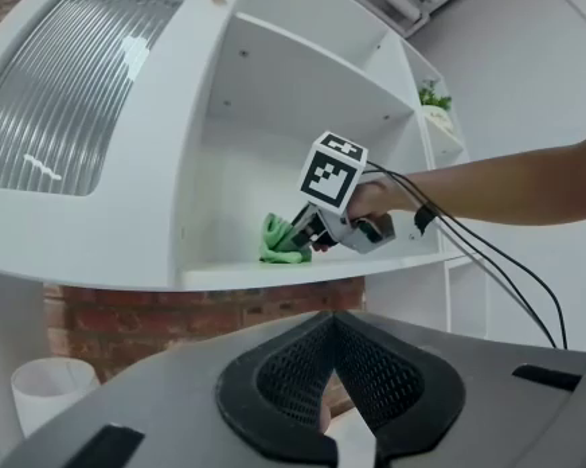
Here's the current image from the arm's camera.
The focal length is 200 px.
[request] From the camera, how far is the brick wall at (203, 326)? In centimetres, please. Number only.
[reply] 42.6
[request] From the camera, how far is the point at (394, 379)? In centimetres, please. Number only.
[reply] 6.4
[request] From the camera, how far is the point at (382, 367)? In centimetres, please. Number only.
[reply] 7.1
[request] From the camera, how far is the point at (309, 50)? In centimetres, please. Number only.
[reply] 23.6
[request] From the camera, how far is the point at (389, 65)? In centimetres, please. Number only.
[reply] 39.7
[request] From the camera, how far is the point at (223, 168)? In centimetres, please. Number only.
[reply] 40.5
